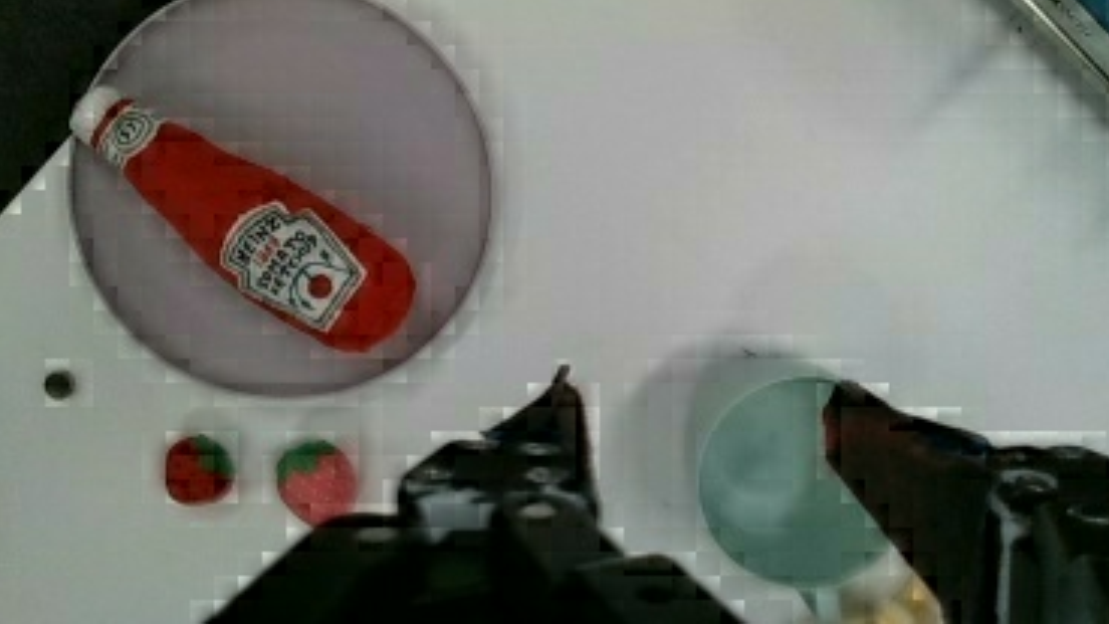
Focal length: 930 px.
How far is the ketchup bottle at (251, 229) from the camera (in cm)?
51.8
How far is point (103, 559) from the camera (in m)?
0.570
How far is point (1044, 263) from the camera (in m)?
0.587
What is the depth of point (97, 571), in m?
0.571
